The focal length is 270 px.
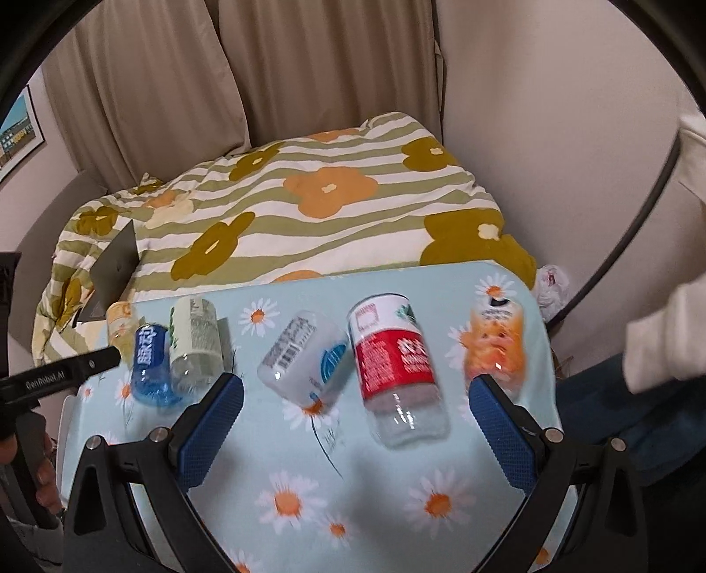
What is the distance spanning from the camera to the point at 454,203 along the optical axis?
1.955 feet

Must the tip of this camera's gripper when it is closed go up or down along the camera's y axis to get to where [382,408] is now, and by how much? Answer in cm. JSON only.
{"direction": "down", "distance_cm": 4.9}

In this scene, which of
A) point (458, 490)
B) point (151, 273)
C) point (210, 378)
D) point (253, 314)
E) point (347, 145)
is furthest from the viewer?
point (347, 145)

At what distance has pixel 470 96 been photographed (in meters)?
0.779

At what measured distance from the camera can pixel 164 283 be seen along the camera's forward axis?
66.2cm

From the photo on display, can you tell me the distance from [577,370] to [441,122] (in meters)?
1.273

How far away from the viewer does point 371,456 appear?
21.4 centimetres

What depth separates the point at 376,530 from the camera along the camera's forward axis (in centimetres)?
17.0

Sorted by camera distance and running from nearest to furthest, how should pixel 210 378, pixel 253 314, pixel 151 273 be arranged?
pixel 210 378, pixel 253 314, pixel 151 273

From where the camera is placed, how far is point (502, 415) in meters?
0.079

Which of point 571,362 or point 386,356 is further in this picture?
point 571,362

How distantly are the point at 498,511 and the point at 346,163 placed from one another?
3.312ft

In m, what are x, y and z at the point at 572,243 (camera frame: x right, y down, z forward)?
(0.553, -0.142, 0.508)

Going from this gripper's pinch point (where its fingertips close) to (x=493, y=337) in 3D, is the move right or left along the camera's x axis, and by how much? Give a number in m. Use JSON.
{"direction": "right", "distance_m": 0.118}

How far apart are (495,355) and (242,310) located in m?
0.290

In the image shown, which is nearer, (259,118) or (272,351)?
(272,351)

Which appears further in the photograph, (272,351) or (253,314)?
(253,314)

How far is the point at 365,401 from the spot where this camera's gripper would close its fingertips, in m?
0.091

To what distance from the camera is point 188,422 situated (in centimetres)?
7.1

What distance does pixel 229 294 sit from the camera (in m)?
0.347

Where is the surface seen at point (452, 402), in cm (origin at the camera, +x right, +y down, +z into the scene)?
(9.4, 9.7, 23.4)

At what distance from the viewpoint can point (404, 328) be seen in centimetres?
22.5

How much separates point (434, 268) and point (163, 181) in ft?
5.773

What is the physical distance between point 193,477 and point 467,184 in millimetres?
819

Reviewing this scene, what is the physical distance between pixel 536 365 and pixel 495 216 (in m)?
0.386

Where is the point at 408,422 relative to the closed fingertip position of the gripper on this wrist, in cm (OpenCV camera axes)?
(4.8, 7.3, 9.1)

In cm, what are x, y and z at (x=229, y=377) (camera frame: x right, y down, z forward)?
(-5.1, 3.2, 10.1)
